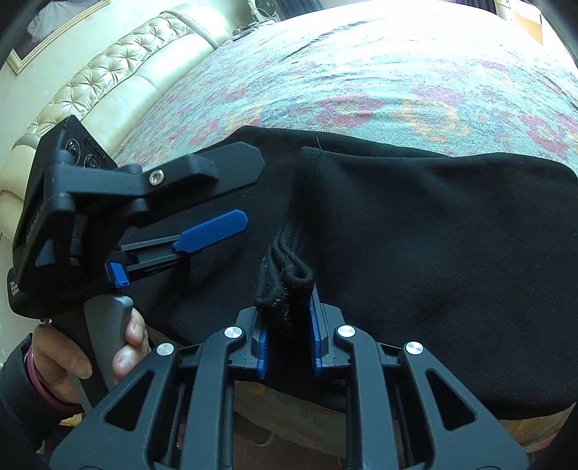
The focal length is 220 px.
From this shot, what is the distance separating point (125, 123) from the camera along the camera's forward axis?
76.8cm

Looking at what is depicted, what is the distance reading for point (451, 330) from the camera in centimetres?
8.2

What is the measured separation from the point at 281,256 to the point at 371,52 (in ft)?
1.31

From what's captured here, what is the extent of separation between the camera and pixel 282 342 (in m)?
0.10

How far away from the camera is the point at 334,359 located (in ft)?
0.21

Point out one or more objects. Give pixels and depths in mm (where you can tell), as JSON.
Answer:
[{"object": "floral bedspread", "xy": [362, 72], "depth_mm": 245}, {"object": "padded cream headboard", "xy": [108, 80]}]

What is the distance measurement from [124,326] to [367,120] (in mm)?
266

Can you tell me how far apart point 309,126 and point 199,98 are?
0.47 meters

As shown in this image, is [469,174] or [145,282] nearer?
[469,174]

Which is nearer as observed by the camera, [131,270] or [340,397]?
[340,397]

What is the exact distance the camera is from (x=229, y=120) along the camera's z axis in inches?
12.50

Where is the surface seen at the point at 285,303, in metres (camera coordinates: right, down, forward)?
(-0.002, 0.027, 0.085)

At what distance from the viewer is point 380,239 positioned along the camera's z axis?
12.0 centimetres

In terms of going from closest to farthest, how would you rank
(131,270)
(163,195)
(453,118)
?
(163,195) → (131,270) → (453,118)

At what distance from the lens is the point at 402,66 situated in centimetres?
22.0

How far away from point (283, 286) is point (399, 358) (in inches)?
2.11

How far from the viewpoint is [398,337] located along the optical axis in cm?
9.5

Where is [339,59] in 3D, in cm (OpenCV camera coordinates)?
(8.9, -30.7, 29.4)
